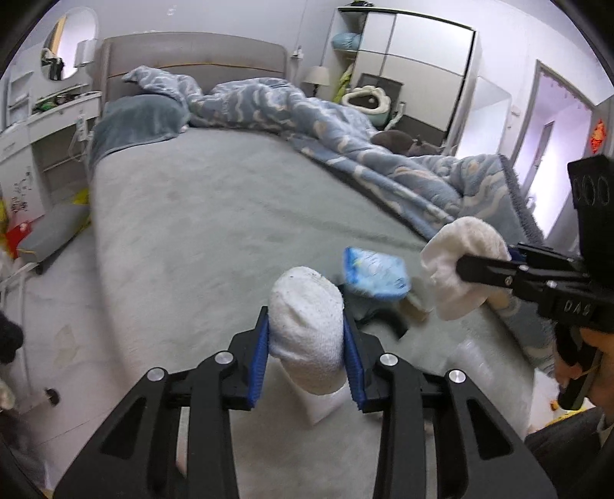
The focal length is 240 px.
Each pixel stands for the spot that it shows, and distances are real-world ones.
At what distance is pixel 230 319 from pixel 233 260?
8.3cm

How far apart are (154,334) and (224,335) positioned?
7.4 centimetres

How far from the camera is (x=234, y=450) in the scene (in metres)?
0.124

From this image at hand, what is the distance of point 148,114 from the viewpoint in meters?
0.616

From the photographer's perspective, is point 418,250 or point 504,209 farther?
point 418,250

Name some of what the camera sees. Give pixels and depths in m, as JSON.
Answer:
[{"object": "bed", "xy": [230, 230], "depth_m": 0.317}, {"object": "white wad", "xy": [305, 319], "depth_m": 0.100}, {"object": "blue packet", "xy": [374, 273], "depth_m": 0.250}]

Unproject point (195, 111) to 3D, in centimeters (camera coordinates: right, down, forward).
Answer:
(-45.8, -59.8, 77.6)

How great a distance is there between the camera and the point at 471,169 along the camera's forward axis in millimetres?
339

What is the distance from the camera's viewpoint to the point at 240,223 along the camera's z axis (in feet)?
1.094

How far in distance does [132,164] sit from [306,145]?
0.508 meters

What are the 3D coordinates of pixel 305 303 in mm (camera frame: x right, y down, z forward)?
(0, 23, 106)

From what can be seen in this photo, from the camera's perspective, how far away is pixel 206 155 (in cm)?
54.0

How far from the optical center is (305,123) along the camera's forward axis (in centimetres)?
66.3

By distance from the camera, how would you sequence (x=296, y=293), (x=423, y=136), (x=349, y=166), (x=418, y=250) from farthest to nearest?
(x=423, y=136)
(x=349, y=166)
(x=418, y=250)
(x=296, y=293)

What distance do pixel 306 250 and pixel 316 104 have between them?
1.926 feet

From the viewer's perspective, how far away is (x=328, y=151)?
23.32 inches

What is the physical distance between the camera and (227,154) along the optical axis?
0.564 meters

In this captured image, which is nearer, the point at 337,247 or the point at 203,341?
the point at 203,341
